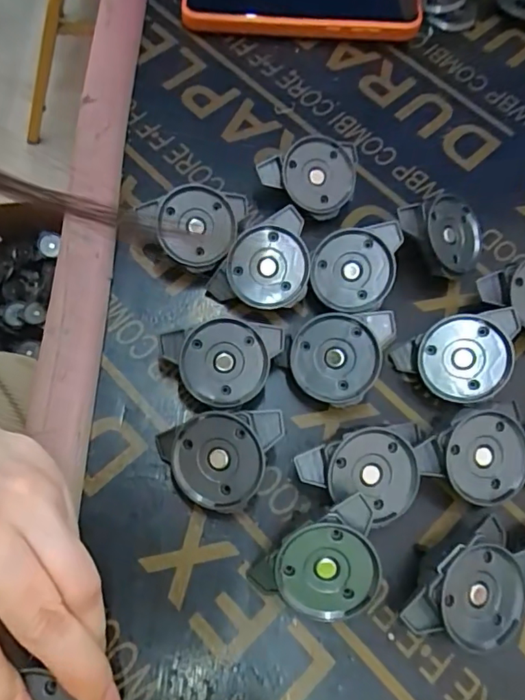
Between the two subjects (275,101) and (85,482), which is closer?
(85,482)

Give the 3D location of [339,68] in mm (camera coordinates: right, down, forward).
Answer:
(52, -195, 364)

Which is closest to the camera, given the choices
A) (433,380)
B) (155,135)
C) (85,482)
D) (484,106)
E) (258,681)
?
(258,681)

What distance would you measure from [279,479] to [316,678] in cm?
8.3

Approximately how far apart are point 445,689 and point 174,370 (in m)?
0.184

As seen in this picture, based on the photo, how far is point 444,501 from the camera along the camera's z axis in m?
0.254

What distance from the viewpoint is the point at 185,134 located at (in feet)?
1.063

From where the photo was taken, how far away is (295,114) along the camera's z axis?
0.342 m

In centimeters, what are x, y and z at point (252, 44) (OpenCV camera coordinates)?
(-0.8, -21.1, 35.9)

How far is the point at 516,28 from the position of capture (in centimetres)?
38.7

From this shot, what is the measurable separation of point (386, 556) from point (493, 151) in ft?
0.862

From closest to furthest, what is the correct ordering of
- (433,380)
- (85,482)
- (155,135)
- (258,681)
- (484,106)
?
(258,681), (85,482), (433,380), (155,135), (484,106)

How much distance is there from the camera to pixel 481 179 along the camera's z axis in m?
0.332

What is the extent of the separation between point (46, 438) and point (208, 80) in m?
0.256

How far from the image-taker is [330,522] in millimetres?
215

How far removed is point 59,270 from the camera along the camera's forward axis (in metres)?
0.268

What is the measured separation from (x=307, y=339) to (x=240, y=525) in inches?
3.71

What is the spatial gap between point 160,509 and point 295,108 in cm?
26.6

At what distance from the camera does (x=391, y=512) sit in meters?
0.236

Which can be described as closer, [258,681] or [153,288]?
[258,681]

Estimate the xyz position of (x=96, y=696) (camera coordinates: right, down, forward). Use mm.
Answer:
(-60, 125, 181)

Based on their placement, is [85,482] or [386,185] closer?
[85,482]

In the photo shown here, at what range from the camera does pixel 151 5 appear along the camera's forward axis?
1.218 feet
